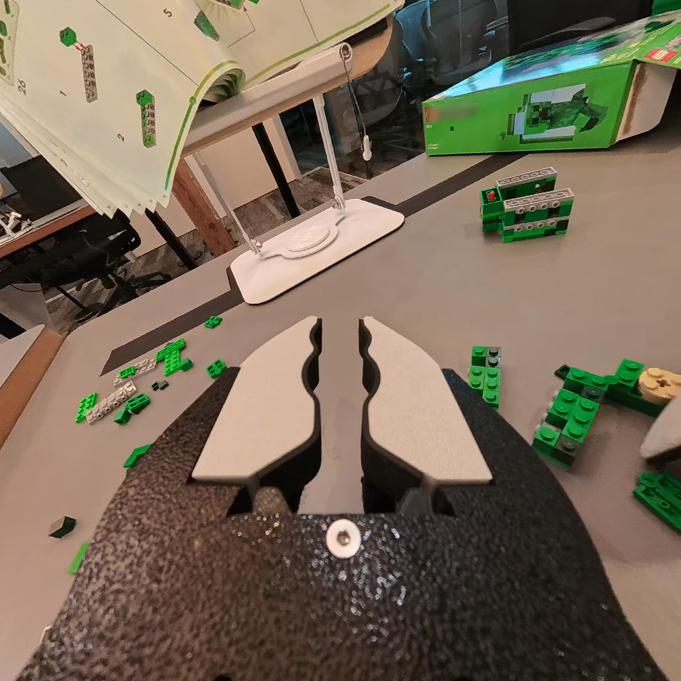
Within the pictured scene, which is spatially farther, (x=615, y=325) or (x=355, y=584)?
(x=615, y=325)

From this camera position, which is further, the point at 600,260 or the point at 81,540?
the point at 600,260

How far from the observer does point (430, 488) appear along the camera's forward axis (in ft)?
0.205

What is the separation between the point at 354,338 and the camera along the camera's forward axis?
9.52 inches

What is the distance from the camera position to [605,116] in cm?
30.5

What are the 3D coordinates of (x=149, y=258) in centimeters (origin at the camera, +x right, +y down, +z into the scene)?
(-210.9, -90.1, 314.8)

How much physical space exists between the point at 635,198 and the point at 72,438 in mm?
555

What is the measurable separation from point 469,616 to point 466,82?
641mm

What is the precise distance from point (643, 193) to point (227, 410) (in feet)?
1.241

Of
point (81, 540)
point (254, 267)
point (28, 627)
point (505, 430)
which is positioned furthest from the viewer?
point (254, 267)

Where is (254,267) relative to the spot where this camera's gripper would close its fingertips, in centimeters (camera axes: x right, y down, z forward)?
(-11.9, -9.1, 25.1)

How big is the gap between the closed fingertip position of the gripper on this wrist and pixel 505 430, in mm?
88

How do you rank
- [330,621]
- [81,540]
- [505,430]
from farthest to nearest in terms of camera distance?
[81,540], [505,430], [330,621]

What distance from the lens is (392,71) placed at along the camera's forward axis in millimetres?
2801

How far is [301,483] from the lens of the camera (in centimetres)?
7.5

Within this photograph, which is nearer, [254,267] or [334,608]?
[334,608]

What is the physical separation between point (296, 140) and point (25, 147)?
2.466 metres

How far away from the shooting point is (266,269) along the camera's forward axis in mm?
380

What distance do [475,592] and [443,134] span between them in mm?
568

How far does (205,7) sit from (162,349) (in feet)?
1.027

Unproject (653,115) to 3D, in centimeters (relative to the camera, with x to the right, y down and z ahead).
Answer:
(32.7, -23.6, 29.9)

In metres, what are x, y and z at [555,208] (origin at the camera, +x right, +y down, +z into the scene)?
(0.180, -0.110, 0.239)

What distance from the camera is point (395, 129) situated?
3069 mm

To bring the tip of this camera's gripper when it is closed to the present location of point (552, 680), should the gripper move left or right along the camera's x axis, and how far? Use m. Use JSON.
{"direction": "right", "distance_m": 0.027}

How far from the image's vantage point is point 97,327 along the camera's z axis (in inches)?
17.19

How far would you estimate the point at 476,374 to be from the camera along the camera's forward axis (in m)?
0.164

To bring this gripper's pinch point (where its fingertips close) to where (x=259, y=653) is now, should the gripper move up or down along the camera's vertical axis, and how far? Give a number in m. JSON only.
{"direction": "down", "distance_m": 0.051}
